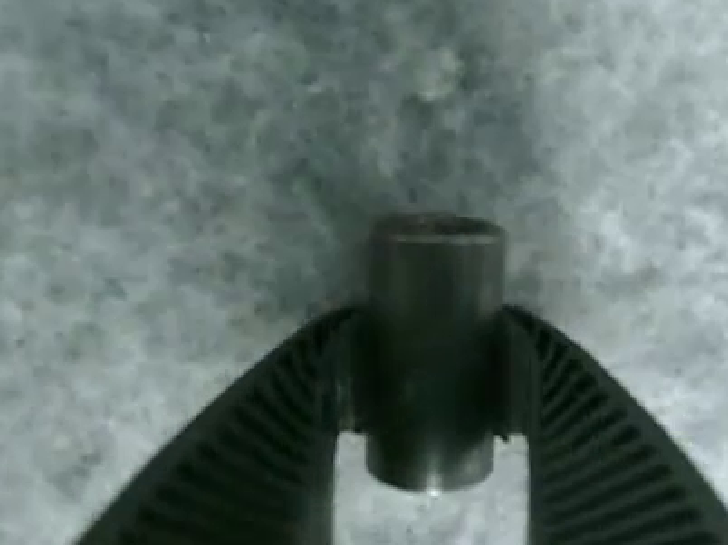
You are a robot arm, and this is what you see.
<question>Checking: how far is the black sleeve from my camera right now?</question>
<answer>108 mm</answer>
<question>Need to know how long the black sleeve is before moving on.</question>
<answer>38 mm</answer>
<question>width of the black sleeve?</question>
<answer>21 mm</answer>
